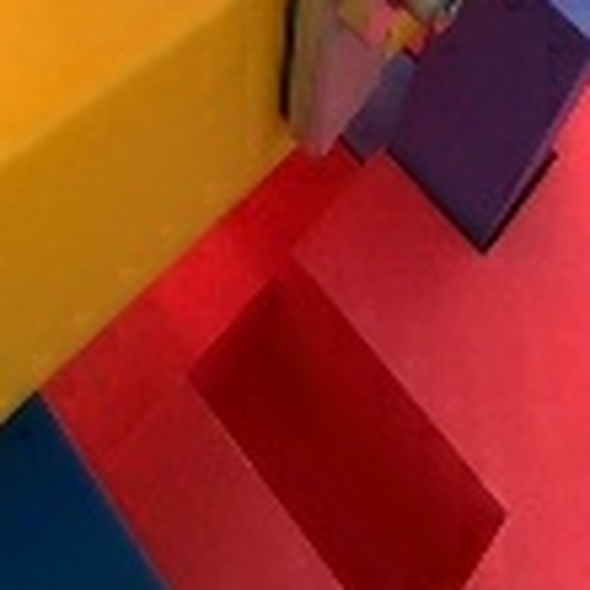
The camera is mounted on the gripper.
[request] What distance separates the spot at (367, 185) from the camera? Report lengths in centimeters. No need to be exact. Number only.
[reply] 20
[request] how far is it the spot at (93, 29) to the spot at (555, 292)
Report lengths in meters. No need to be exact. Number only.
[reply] 0.14
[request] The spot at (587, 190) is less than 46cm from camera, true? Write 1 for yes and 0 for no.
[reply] 1
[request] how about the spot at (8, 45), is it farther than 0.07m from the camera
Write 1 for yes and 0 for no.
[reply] 1
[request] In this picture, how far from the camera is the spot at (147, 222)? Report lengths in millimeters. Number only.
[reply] 114
